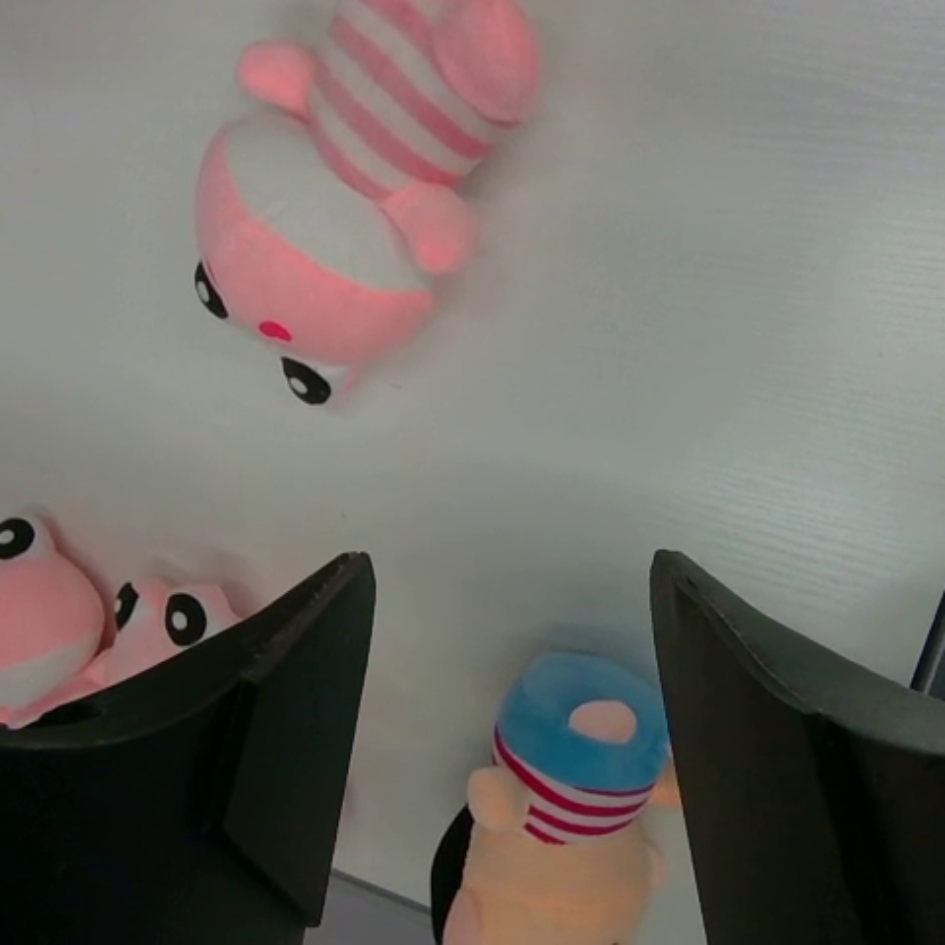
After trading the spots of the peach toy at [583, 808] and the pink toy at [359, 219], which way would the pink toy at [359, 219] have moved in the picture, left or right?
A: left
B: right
B
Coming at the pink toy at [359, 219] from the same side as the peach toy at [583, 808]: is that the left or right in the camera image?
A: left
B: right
B
